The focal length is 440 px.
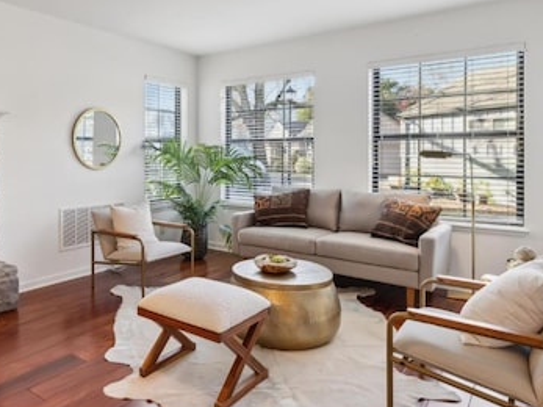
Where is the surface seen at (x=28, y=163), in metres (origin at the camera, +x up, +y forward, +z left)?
(0.37, 3.84, 2.32)

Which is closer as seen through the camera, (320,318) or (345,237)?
(320,318)

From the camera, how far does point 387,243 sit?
411cm

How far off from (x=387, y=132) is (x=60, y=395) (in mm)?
3924

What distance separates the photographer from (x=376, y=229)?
4338mm

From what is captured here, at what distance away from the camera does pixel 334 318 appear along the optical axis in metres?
3.13

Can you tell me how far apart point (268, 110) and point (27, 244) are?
3.26 meters

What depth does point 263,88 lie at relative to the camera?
220 inches

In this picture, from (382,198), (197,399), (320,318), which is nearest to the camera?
(197,399)

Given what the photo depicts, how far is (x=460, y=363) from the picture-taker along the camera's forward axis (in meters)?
2.13

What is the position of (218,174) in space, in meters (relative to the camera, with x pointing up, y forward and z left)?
(0.37, 5.33, 0.67)

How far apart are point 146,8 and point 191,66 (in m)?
1.97

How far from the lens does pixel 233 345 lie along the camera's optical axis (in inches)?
94.9

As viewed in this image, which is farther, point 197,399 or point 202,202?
point 202,202

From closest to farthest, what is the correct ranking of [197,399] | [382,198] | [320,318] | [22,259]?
1. [197,399]
2. [320,318]
3. [22,259]
4. [382,198]

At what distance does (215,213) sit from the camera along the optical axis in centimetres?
555

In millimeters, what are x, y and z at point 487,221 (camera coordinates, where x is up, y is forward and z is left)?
(-132, 4562, -1952)

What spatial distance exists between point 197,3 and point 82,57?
1.44 meters

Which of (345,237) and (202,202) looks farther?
(202,202)

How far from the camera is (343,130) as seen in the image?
506cm

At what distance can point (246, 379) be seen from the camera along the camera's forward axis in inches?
104

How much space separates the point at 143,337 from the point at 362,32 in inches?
150

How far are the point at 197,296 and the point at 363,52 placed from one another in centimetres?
352
